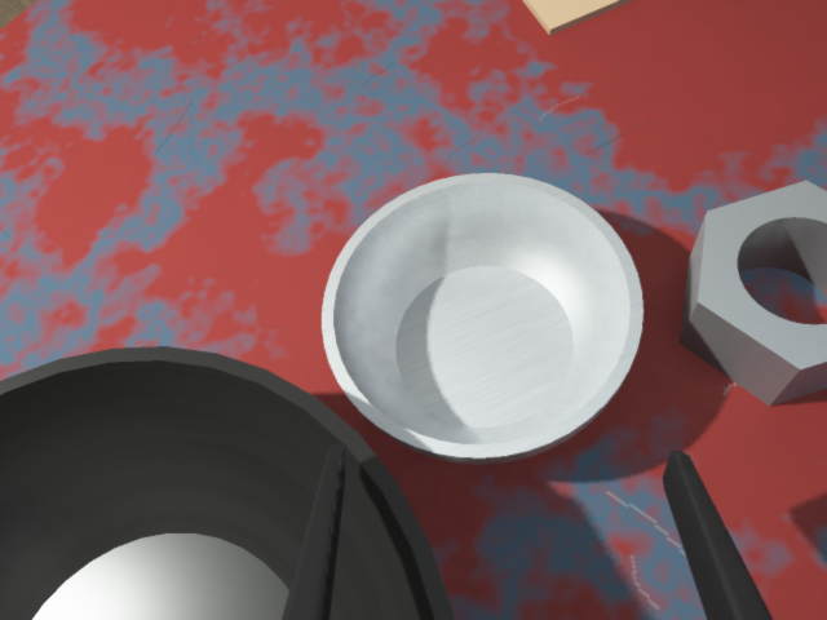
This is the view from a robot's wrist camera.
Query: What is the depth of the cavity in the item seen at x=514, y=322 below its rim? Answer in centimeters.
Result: 2.0 cm.
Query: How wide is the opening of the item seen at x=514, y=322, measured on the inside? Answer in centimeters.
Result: 6.1 cm.
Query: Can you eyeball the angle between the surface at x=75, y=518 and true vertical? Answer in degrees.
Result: 49°.
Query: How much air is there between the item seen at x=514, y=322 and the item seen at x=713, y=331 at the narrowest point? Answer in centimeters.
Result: 1.1 cm.
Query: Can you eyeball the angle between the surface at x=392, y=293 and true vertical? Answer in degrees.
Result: 42°.
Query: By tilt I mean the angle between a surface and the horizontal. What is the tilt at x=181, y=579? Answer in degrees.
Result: 0°.
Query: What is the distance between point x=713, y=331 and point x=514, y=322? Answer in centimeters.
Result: 4.3 cm.
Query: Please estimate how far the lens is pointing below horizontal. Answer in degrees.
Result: 61°.
